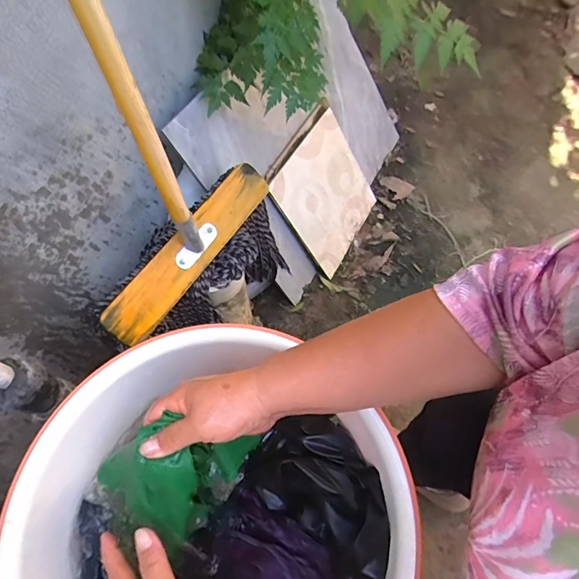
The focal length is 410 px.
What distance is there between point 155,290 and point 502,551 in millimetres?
520

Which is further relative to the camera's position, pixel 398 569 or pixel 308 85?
pixel 308 85

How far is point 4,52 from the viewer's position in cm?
44.7

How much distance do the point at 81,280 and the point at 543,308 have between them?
68.5 cm

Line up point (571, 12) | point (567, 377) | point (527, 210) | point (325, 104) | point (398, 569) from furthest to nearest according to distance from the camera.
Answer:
point (571, 12) > point (527, 210) > point (325, 104) > point (398, 569) > point (567, 377)

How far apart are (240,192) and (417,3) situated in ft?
1.375

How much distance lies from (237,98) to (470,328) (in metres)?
0.622

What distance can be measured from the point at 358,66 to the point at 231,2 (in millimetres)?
426

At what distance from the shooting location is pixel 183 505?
35.4cm

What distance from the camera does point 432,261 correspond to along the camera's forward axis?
1.052 m

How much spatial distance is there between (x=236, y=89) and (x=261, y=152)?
151 mm

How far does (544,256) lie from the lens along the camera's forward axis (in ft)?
0.926

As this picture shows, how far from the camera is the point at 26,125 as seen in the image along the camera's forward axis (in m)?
0.506

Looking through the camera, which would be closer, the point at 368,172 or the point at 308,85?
the point at 308,85

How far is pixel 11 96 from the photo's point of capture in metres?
0.471

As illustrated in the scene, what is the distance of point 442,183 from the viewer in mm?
1172

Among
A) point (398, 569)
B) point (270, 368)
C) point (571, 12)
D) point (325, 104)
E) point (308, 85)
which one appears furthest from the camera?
point (571, 12)

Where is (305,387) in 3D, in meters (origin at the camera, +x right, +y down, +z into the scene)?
(0.013, 0.079, 0.328)

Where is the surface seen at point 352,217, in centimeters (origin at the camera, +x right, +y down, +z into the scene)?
(16.7, -19.1, 107.0)

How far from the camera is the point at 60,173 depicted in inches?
22.79

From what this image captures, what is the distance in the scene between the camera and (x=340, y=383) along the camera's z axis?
327mm

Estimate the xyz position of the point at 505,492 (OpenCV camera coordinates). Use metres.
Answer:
(0.136, 0.128, 0.256)

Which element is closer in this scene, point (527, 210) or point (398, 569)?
point (398, 569)
